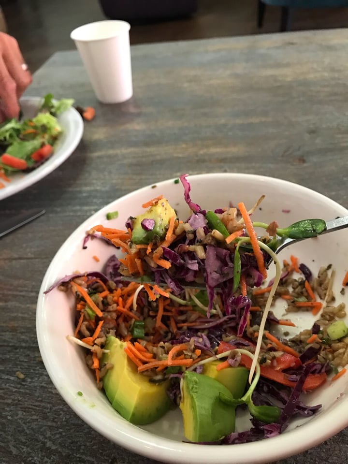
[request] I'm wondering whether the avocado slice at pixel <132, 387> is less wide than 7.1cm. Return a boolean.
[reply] True
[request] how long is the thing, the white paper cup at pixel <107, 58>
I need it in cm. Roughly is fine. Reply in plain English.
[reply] At its longest, the white paper cup at pixel <107, 58> measures roughly 8cm.
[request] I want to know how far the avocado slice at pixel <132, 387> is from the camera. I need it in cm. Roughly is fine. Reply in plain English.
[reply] The avocado slice at pixel <132, 387> is at a depth of 29cm.
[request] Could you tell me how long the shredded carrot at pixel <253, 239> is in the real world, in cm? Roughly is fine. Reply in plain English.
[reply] The physical length of the shredded carrot at pixel <253, 239> comes to roughly 4cm.
